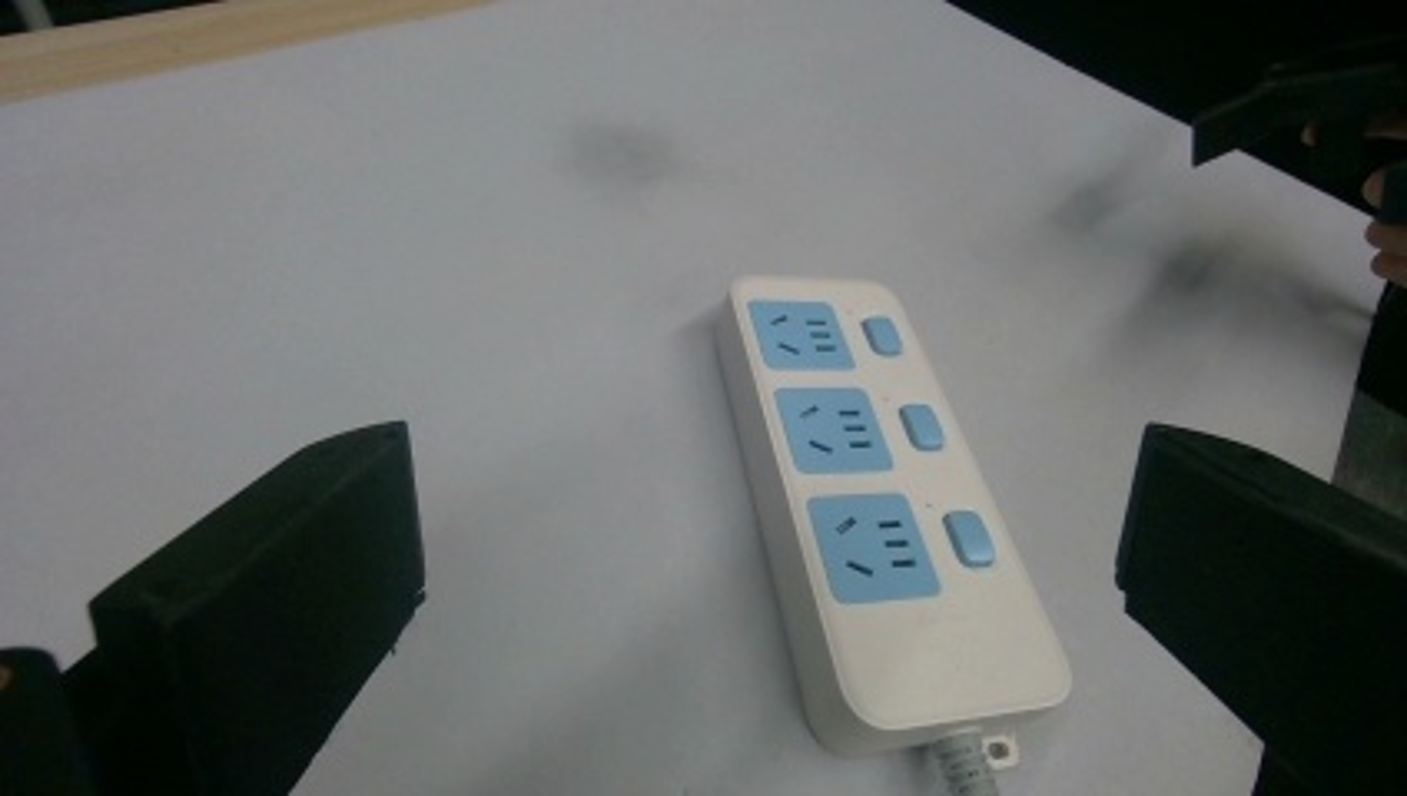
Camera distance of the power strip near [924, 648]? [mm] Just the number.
194

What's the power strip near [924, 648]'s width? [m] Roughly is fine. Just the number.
0.07

